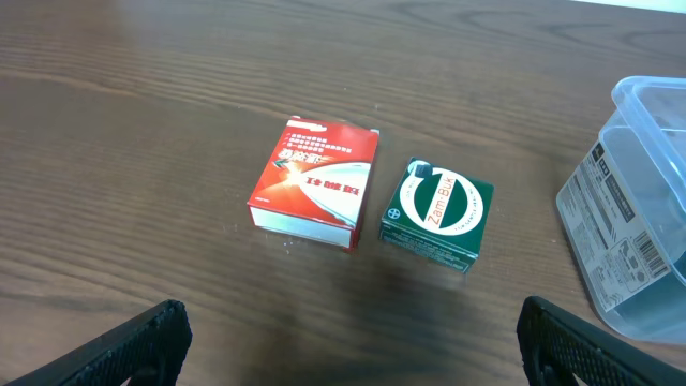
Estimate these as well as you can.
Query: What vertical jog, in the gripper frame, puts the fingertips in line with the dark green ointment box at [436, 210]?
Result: Down: 0.037 metres.
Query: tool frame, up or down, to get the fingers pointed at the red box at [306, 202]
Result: Down.
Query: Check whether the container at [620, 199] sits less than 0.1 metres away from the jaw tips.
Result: No.
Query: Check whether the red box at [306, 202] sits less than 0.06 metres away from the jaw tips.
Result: No.
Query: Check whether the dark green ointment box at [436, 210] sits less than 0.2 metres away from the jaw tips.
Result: Yes.
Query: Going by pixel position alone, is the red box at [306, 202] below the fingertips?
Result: No.
